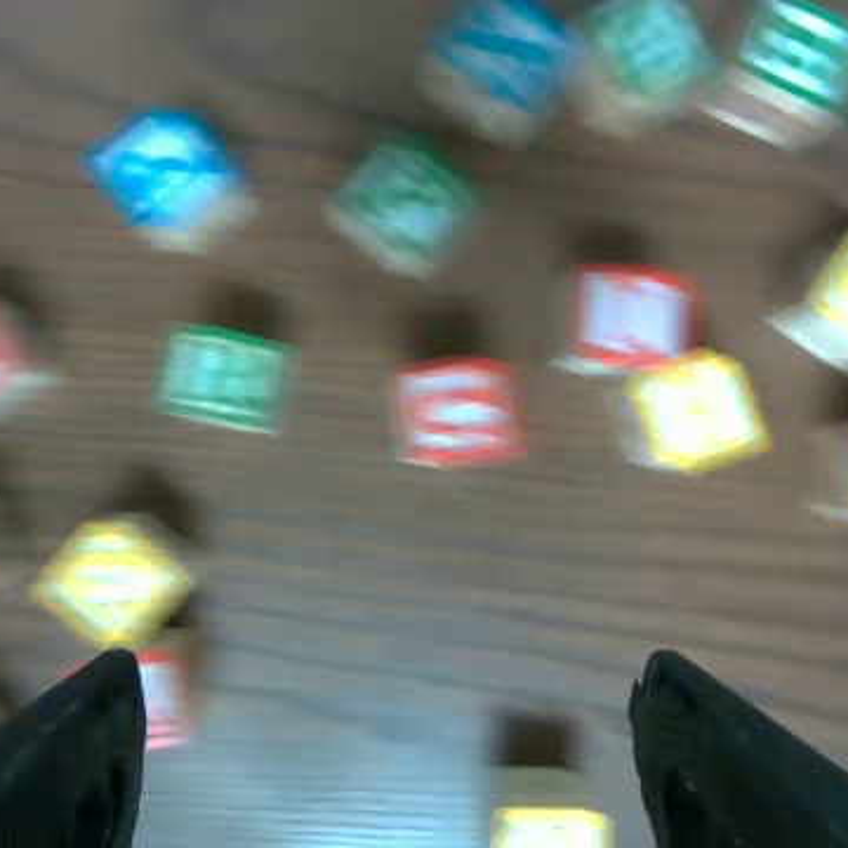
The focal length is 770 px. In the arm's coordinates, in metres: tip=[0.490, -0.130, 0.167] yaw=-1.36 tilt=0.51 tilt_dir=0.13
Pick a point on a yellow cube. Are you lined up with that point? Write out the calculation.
Yellow cube: pixel (111, 585)
Spot straight below the gripper: (355, 548)
Gap right in the picture ≈ -0.074 m
Gap up in the picture ≈ -0.009 m
Picture right, in the arm's axes = (cos(yaw), sin(yaw)) = (cos(-1.36), sin(-1.36)) = (0.209, -0.978)
Picture up, in the arm's axes = (-sin(yaw), cos(yaw)) = (0.978, 0.209)
Move = gap right × picture right + gap up × picture up = -0.074 × (0.209, -0.978) + (-0.009) × (0.978, 0.209) = (-0.024, 0.070) m
Goal = tip + move = (0.490, -0.130) + (-0.024, 0.070) = (0.466, -0.060) m
Length of the move = √((-0.024)² + 0.070²) = 0.074 m
Lined up (within 0.02 m)? 0.074 ≥ 0.02, so no
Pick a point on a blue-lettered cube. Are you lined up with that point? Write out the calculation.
Blue-lettered cube: pixel (505, 50)
Spot straight below the gripper: (355, 548)
Gap right in the picture ≈ 0.044 m
Gap up in the picture ≈ 0.157 m
Picture right, in the arm's axes = (cos(yaw), sin(yaw)) = (cos(-1.36), sin(-1.36)) = (0.209, -0.978)
Picture up, in the arm's axes = (-sin(yaw), cos(yaw)) = (0.978, 0.209)
Move = gap right × picture right + gap up × picture up = 0.044 × (0.209, -0.978) + 0.157 × (0.978, 0.209) = (0.163, -0.010) m
Goal = tip + move = (0.490, -0.130) + (0.163, -0.010) = (0.653, -0.140) m
Length of the move = √(0.163² + (-0.010)²) = 0.163 m
Lined up (within 0.02 m)? 0.163 ≥ 0.02, so no
